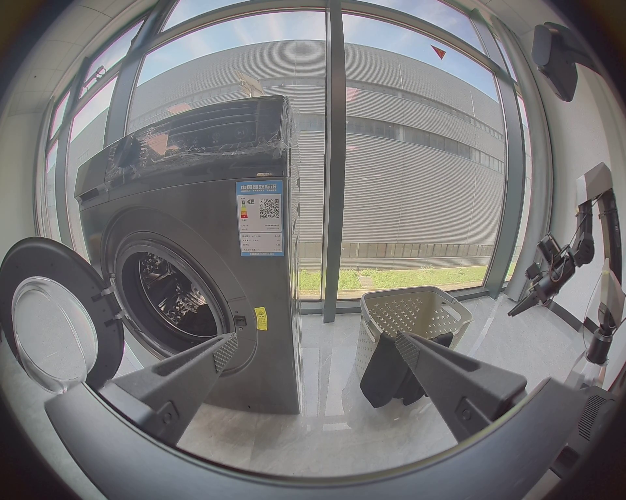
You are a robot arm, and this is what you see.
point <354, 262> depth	99.9 cm
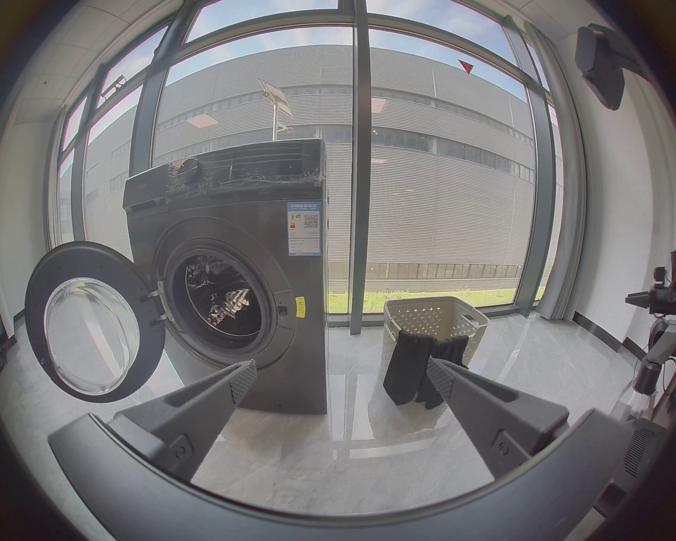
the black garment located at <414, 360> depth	49.6 cm
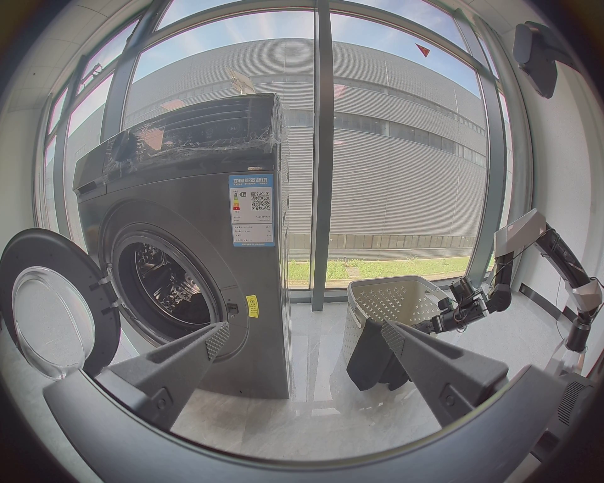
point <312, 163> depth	79.2 cm
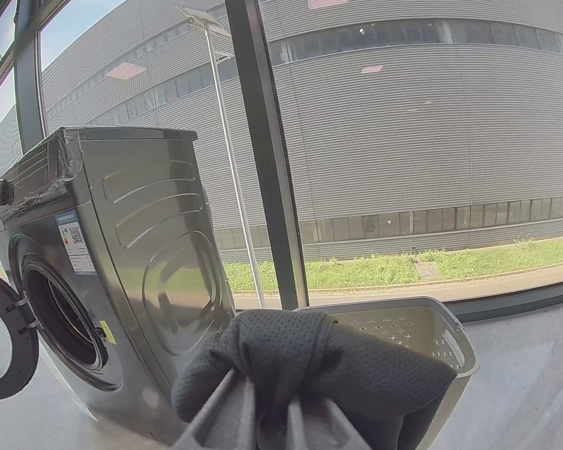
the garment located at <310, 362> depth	7.0 cm
